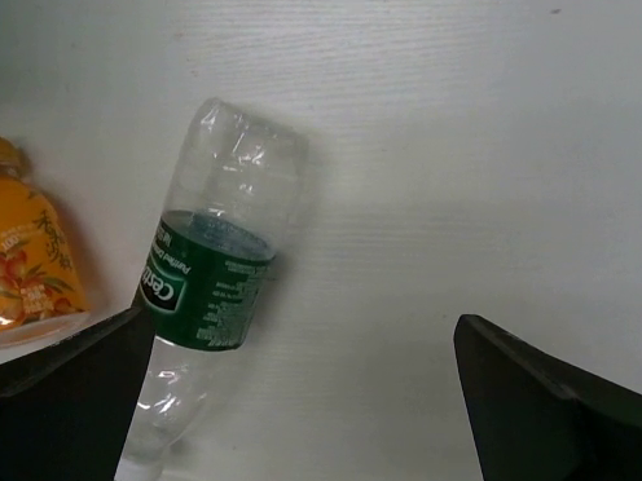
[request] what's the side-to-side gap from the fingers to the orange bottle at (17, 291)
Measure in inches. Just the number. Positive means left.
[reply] 6.0
